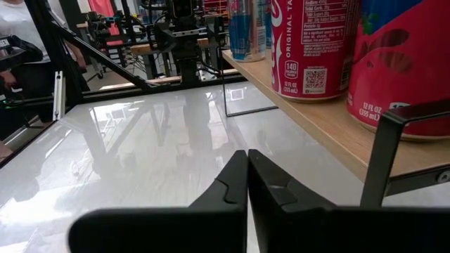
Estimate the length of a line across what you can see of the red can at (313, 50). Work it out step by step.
Real span ≈ 6.1 cm
Edges: (272, 50), (349, 50)
Span in pixels = 349 - 272 = 77 px
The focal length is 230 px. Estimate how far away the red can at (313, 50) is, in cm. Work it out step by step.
Distance = focal length · real span / span in pixels = 230 · 6.1 / 77 = 18.2 cm
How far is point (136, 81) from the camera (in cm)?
73.3
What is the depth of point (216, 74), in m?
0.76
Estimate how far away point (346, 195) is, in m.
0.30
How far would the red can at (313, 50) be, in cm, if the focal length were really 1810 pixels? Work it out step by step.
Distance = focal length · real span / span in pixels = 1810 · 6.1 / 77 = 143.4 cm
